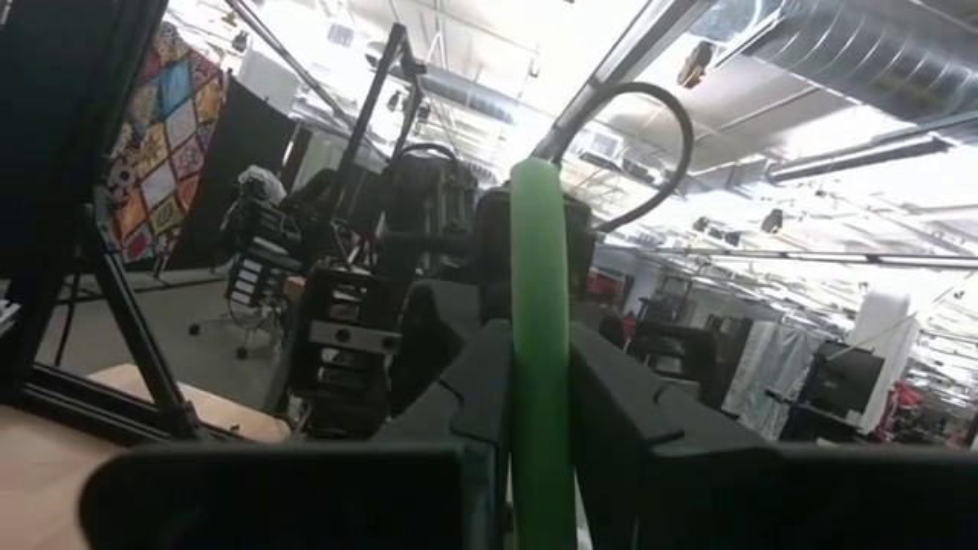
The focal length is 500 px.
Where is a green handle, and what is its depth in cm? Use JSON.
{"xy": [540, 352], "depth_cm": 9.1}
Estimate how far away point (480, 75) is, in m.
4.378
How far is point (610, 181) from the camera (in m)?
4.756
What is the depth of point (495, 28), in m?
3.723
